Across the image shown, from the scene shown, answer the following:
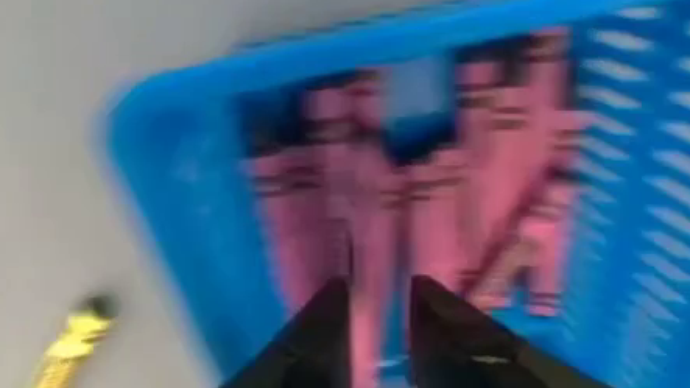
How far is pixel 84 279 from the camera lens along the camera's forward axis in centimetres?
14.6

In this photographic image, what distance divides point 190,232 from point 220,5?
0.057m

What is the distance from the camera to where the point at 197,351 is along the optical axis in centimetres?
16.9

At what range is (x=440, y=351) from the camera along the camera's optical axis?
83 millimetres

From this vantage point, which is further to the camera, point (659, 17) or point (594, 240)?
point (594, 240)

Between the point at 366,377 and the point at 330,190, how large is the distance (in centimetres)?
6.4

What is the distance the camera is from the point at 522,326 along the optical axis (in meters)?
0.173

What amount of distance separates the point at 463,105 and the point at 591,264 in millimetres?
67

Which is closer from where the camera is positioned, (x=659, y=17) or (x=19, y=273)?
(x=659, y=17)

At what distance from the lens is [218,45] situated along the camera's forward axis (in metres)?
0.119

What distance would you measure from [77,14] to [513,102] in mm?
101

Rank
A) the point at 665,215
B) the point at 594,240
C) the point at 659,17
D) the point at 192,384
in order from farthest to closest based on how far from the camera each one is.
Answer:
the point at 192,384 → the point at 594,240 → the point at 665,215 → the point at 659,17

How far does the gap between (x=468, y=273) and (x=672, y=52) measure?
2.97 inches

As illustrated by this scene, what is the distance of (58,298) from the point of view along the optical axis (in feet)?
0.486

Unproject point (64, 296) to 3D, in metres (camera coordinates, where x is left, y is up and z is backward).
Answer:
(0.084, -0.031, -0.148)

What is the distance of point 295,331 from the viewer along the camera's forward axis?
0.252 feet

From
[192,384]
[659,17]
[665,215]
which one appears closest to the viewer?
[659,17]

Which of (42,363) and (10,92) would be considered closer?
(10,92)

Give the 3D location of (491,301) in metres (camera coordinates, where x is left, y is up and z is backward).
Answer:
(-0.046, -0.034, -0.159)

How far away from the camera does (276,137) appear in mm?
119

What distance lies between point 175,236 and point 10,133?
2.86 inches

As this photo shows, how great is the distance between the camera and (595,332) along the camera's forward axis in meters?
0.156

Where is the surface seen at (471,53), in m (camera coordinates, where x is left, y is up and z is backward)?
(-0.029, 0.032, -0.119)
